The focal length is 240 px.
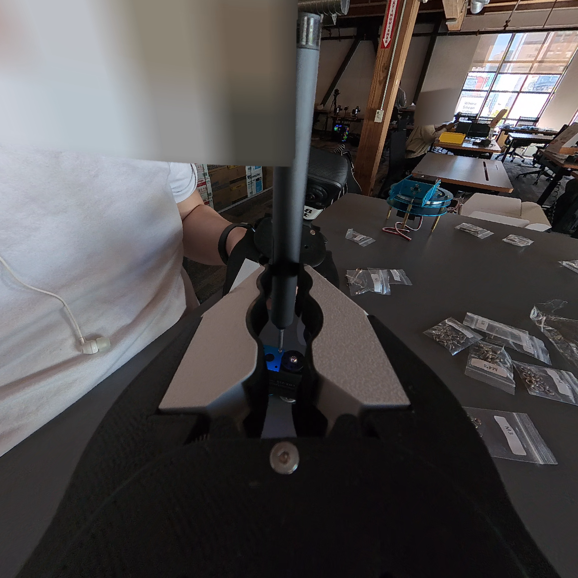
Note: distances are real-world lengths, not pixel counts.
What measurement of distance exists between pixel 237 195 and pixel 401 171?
214.0cm

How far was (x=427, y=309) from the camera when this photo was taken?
0.329 meters

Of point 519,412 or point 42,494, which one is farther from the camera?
point 519,412

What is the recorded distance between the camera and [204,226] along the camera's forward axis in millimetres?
361

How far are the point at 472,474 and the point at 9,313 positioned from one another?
0.868 feet

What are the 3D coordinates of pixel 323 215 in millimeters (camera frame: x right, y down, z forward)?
(82, -174, 572)

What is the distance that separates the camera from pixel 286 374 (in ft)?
0.657

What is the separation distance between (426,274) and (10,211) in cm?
47.5

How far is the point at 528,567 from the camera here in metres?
0.040

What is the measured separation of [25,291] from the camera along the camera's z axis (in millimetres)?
176

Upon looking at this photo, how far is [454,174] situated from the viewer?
216.0 cm

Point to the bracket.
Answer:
[271, 359]

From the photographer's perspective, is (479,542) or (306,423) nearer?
(479,542)

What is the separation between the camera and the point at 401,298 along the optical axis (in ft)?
1.135

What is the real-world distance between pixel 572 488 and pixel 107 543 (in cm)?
30.1

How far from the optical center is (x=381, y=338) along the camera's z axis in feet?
0.277

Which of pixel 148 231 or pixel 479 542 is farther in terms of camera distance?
pixel 148 231

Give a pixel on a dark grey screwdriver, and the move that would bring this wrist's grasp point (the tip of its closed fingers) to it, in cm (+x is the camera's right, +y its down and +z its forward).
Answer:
(286, 250), offset (0.0, -0.7, -2.7)

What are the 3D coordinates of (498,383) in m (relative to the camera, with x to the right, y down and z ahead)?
(0.211, 0.095, 0.244)
